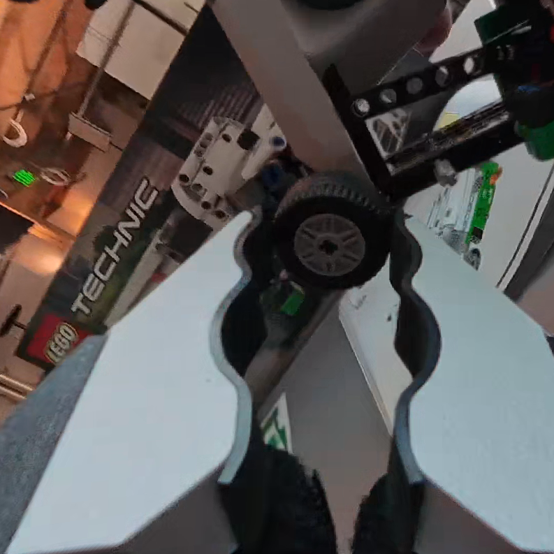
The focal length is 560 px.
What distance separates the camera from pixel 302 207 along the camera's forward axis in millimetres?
136

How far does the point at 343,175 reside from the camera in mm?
142

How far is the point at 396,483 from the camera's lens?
0.256 ft

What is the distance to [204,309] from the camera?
10.3 cm

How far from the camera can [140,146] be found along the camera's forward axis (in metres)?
0.402

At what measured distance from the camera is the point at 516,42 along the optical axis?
13.7 centimetres

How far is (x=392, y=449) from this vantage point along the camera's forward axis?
0.078m
